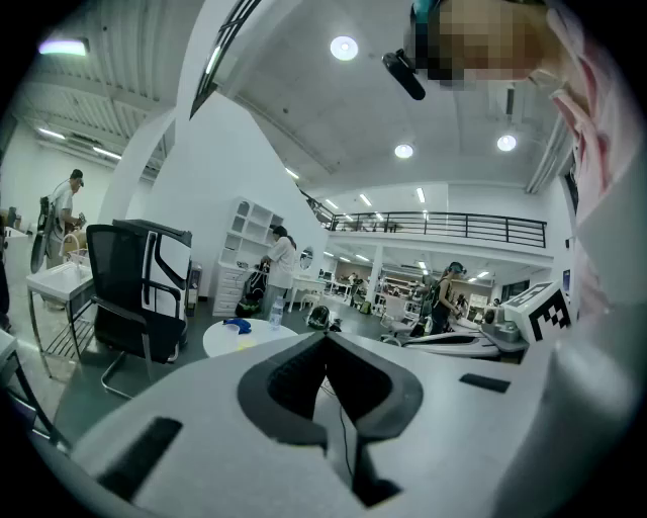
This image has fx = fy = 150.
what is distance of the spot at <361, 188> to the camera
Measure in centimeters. Roughly 601.1 cm.
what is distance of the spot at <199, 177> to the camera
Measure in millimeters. It's about 1836 mm away.
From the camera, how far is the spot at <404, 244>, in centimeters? Roughly 434.9 cm.
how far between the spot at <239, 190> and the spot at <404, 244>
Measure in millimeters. Around 4530 mm.
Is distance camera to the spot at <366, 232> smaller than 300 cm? no
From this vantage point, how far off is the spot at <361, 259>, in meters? Roughly 6.680 m.
